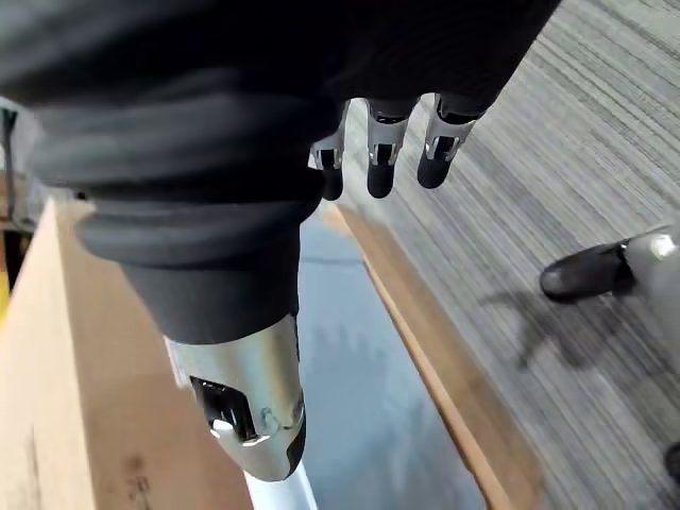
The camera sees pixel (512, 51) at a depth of 2.9 in.
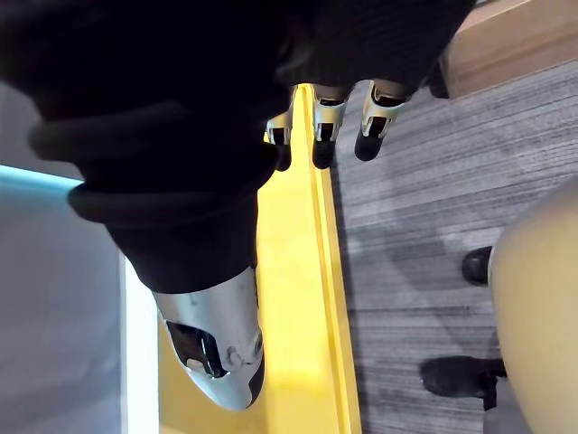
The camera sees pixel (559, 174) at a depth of 18.4 in.
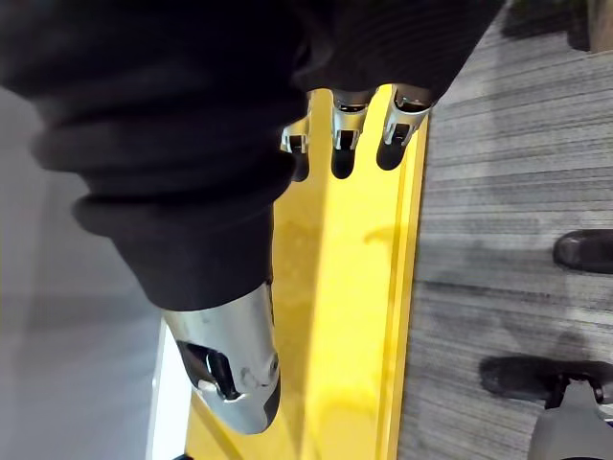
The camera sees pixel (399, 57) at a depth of 3.0 in.
